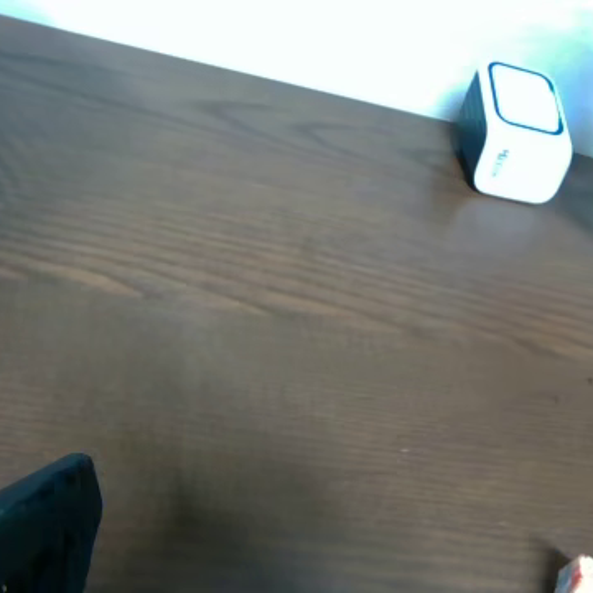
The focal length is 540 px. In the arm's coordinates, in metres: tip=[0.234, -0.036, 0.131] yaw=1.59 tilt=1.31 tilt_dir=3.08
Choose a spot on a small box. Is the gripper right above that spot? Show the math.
Small box: at (511, 126)
Spot straight below the gripper: below the image
Offset right in the image: about 0.172 m
Offset up in the image: about 0.410 m
Image right, in the arm's axes = (cos(yaw), sin(yaw)) = (cos(1.59), sin(1.59)) = (-0.019, 1.000)
Image up, in the arm's axes = (-sin(yaw), cos(yaw)) = (-1.000, -0.019)
Move = offset right * image right + offset up * image up = 0.172 * (-0.019, 1.000) + 0.410 * (-1.000, -0.019) = (-0.413, 0.164) m
Goal = tip + move = (0.234, -0.036) + (-0.413, 0.164) = (-0.179, 0.128) m
Distance to move = sqrt((-0.413)^2 + 0.164^2) = 0.444 m
Lined up (within 0.02 m)? 0.444 >= 0.02, so no
